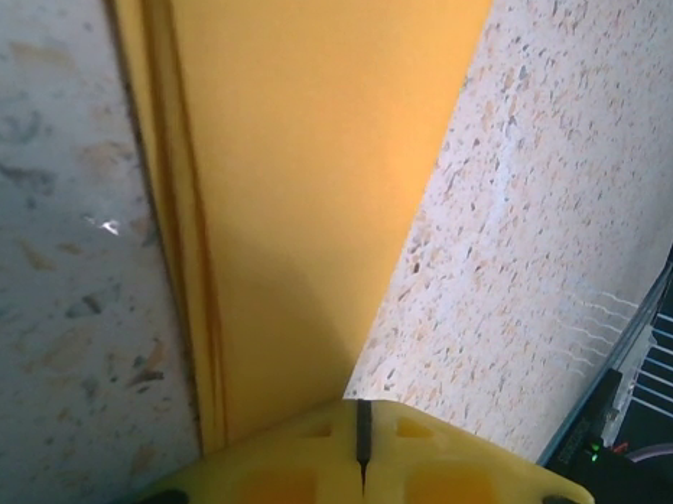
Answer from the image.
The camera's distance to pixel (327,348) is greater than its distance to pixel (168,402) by 0.8 in.
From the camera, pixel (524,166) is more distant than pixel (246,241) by 2.5 in.
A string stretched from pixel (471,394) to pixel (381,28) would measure 4.5 in.
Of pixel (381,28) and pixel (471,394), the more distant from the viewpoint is pixel (471,394).
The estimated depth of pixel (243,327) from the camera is 2.7 in.
